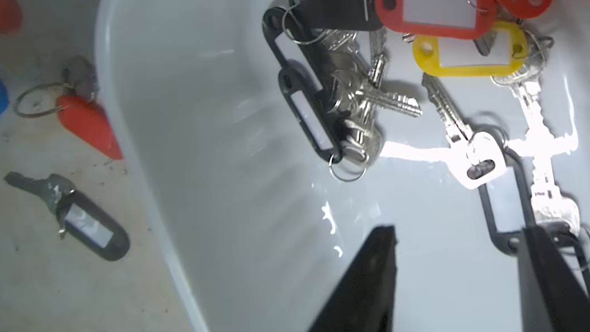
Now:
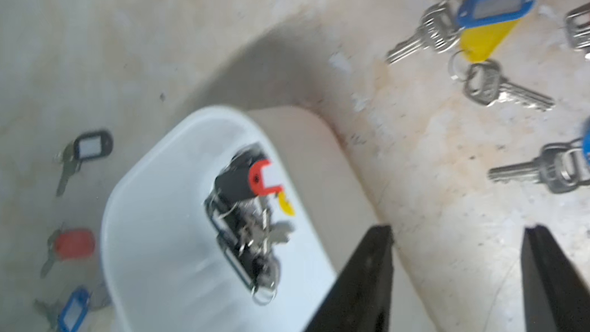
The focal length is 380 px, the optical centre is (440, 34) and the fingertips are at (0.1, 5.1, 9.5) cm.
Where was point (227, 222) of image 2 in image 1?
[306, 55]
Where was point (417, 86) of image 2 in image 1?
out of view
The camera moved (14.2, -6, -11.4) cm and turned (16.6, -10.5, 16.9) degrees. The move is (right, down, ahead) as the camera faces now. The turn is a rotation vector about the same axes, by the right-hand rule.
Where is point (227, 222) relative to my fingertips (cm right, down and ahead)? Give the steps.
Same point in image 1: (306, 55)
Lens distortion: small
Without the rotation = (306, 55) rotated by (-16.6, 10.5, -16.9) degrees = (402, 196)
Disparity in x = 402 - 227 = 175 px
Pixels from centre = 402 - 440 = -38 px
Depth = (focal length × move right - pixels from centre × move ahead) / disparity = (380 × 14.2 - (-38) × (-11.4)) / 175 = (5396 - 433.2) / 175 = 4962.8 / 175 = 28.4 cm
Right of the camera ≈ -16.0 cm
Down from the camera ≈ 13.2 cm
Offset = (right, down, depth) - fingertips = (-16.0, 13.2, 28.4) - (0.1, 5.1, 9.5) = (-16.1, 8.1, 18.9) cm
Is that point where the fingertips would close? no
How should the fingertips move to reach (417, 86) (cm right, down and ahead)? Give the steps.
Same point in image 1: out of view, so can't triangulate
Depth ≈ 24.2 cm
Right of the camera ≈ -1.5 cm
Down from the camera ≈ 3.1 cm
Offset = (right, down, depth) - fingertips = (-1.5, 3.1, 24.2) - (0.1, 5.1, 9.5) = (-1.6, -2.0, 14.7) cm
Is that point where the fingertips would close? no
